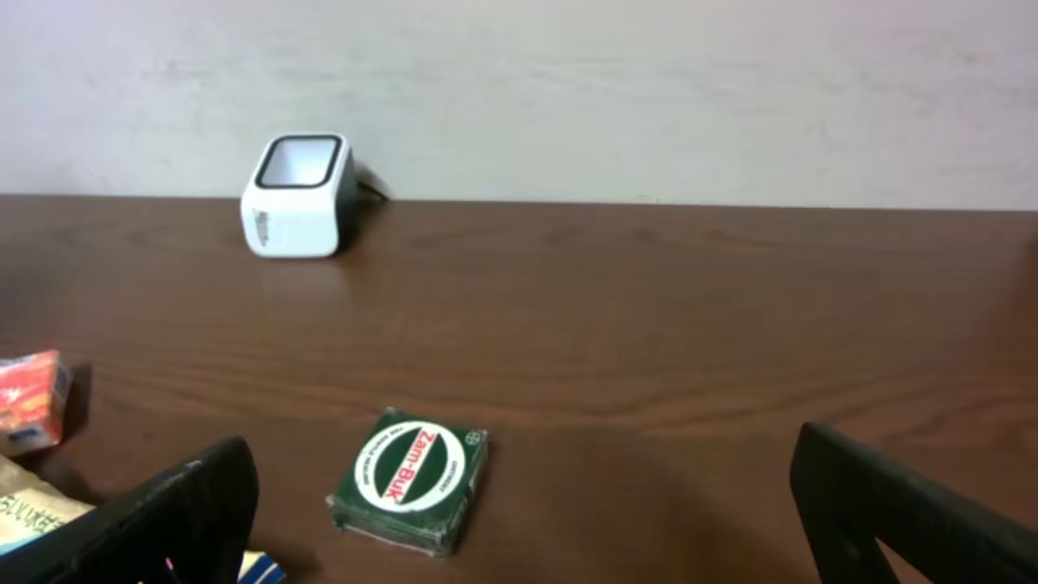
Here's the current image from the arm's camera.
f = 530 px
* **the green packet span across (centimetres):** 6.2
